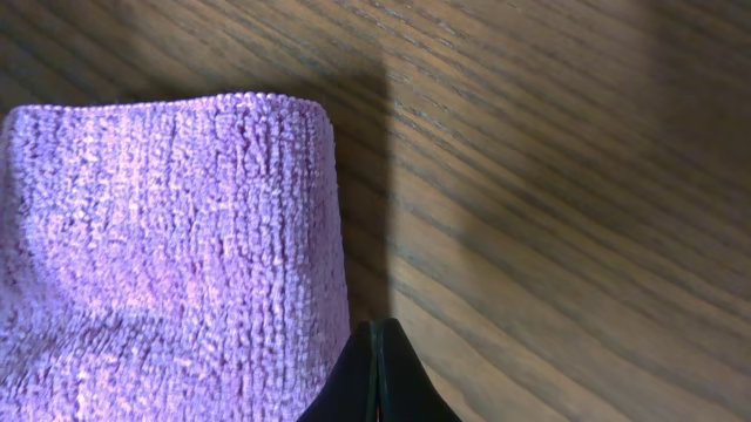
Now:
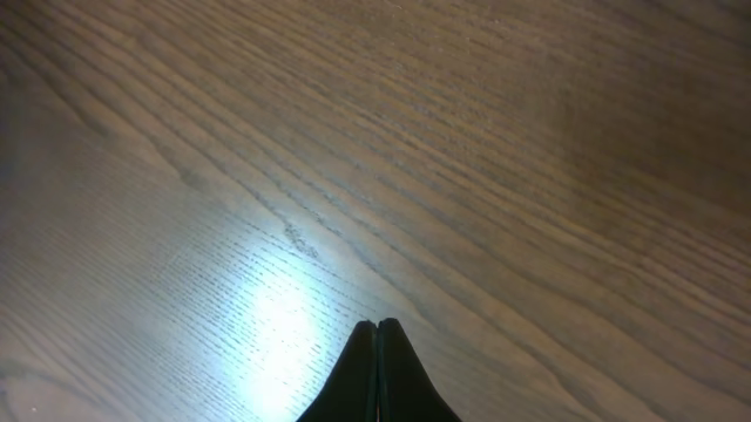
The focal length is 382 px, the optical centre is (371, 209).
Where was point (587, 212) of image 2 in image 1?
[731, 269]
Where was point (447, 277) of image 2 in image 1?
[513, 357]
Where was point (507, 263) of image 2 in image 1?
[604, 339]
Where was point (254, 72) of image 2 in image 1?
[209, 34]
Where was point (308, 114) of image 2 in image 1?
hidden
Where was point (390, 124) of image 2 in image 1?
[433, 127]
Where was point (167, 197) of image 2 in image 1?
hidden
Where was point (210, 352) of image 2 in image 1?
out of view
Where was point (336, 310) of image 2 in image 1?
hidden
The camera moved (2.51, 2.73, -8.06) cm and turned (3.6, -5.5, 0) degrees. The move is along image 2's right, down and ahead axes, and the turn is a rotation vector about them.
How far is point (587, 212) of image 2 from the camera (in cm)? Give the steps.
Same point in image 1: (731, 269)
Lens distortion: small
With the camera's turn undone = (731, 269) rotated by (-3.6, 5.5, 0) degrees = (813, 302)
Parallax in x = 813 - 587 = 226 px
Pixels from centre = 813 - 371 = 442 px
Depth = (focal length * move right - pixels from centre * move ahead) / parallax = (382 * 2.51 - 442 * (-8.06)) / 226 = (958.82 - (-3562.52)) / 226 = 4521.34 / 226 = 20.0 cm
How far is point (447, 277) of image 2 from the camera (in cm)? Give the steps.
Same point in image 1: (513, 357)
Lens distortion: small
With the camera's turn undone = (513, 357) rotated by (-3.6, 5.5, 0) degrees = (561, 392)
Parallax in y = 392 - 277 = 115 px
Pixels from centre = 392 - 209 = 183 px
Depth = (focal length * move down - pixels from centre * move ahead) / parallax = (382 * 2.73 - 183 * (-8.06)) / 115 = (1042.86 - (-1474.98)) / 115 = 2517.84 / 115 = 21.9 cm
